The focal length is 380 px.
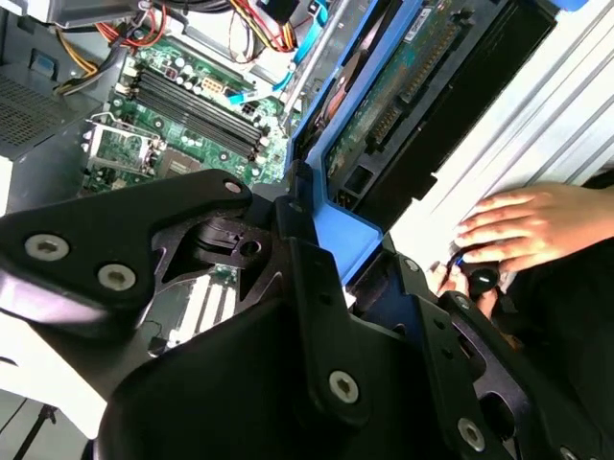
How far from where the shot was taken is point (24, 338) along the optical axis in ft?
0.209

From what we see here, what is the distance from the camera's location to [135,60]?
0.365 m

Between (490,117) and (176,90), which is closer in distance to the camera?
(176,90)

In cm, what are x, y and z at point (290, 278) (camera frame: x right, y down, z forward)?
(-0.4, 1.1, 8.6)

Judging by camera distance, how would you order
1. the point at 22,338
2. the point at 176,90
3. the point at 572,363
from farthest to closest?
the point at 572,363 → the point at 176,90 → the point at 22,338

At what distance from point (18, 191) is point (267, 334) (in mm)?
319

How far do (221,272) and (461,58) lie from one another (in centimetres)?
44.5

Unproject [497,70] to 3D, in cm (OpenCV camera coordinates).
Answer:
(5.6, -4.6, 10.9)

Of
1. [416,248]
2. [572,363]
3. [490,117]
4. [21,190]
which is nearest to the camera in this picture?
[21,190]

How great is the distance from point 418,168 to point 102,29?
12.50 inches

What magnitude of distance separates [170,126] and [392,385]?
38.7 centimetres

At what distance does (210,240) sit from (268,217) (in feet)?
0.064

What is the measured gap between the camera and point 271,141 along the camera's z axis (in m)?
0.407

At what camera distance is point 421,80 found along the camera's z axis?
0.384 ft

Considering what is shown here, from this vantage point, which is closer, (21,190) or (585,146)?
(21,190)

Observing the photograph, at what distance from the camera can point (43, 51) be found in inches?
14.50

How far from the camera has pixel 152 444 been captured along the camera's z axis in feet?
0.165

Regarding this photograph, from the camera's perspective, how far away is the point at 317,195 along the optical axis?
0.451 feet

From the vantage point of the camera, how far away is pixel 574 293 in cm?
66.1

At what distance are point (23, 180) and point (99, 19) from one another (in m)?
0.139

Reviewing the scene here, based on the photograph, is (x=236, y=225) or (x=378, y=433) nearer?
(x=378, y=433)

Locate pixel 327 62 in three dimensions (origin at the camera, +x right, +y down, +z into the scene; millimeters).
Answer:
(14, -107, 243)

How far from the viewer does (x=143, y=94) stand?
377 mm
